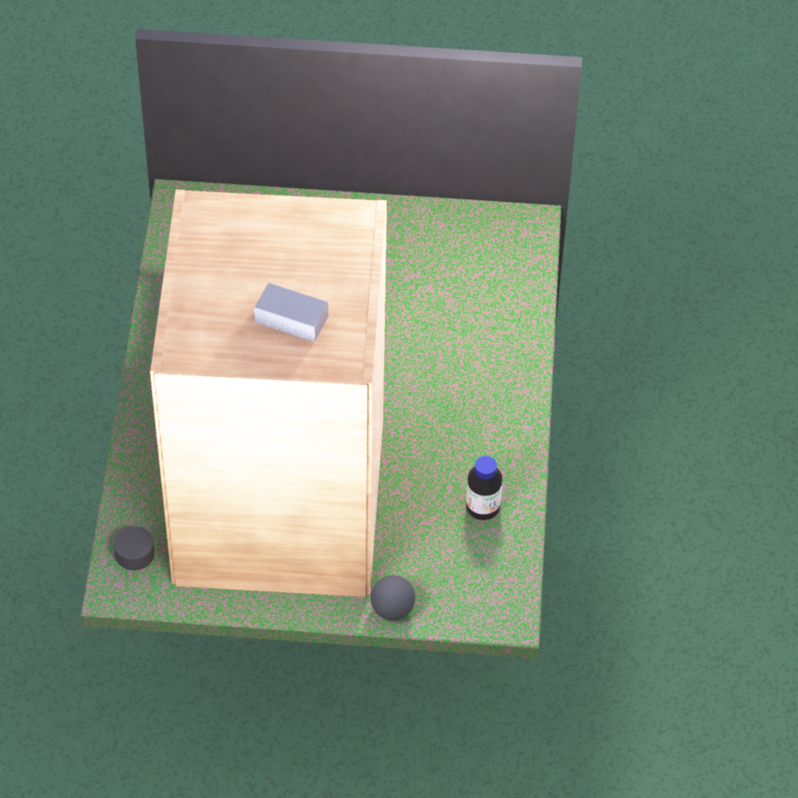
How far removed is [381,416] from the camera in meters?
3.73

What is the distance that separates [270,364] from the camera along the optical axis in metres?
3.26

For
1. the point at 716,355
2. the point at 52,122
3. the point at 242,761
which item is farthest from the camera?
the point at 52,122

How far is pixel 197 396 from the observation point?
3277mm

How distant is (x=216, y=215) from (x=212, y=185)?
2.199ft

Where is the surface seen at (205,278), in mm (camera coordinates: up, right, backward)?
(150, -241, -3335)

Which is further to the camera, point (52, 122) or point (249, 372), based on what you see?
point (52, 122)

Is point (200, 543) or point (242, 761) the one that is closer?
point (200, 543)

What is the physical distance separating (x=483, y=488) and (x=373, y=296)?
43.6 centimetres

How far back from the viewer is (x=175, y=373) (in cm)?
324.7

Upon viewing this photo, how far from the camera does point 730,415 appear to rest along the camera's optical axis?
4.92 meters

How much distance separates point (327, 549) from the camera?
11.608ft

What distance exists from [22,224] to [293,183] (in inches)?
49.10

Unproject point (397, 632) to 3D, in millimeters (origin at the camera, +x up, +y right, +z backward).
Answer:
(-314, -3, -3595)

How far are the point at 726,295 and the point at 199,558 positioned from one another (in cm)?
180.4

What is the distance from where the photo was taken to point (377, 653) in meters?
4.61

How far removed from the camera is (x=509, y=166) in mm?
3988
